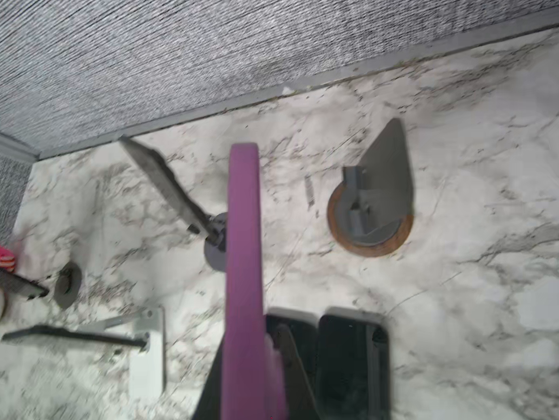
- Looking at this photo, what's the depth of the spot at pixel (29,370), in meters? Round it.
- Approximately 0.51m
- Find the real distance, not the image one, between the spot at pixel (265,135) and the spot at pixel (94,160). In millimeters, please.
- Approximately 439mm
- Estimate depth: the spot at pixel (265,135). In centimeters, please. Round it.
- Approximately 42cm
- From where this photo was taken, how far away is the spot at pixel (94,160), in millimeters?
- Approximately 584mm
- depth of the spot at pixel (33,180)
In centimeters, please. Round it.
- Approximately 68cm
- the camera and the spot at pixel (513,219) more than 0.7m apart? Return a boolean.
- False
